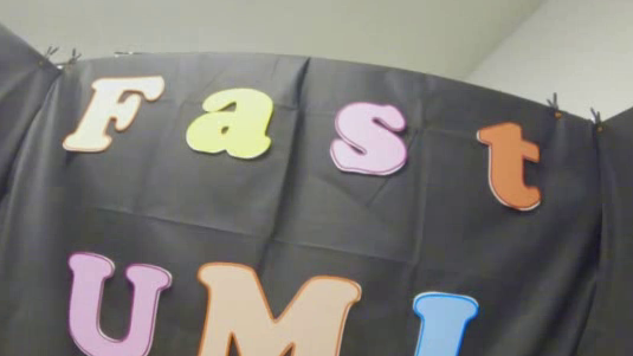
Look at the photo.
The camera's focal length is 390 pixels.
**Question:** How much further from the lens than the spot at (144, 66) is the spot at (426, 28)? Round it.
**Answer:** 84 centimetres behind.

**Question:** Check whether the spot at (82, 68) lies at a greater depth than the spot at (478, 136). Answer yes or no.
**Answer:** Yes.

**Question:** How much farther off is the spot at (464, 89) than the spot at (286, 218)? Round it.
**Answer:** I'd say 16 centimetres.

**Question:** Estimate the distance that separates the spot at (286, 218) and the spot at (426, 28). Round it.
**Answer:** 169 centimetres

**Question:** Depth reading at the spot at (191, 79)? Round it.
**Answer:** That's 108 centimetres.

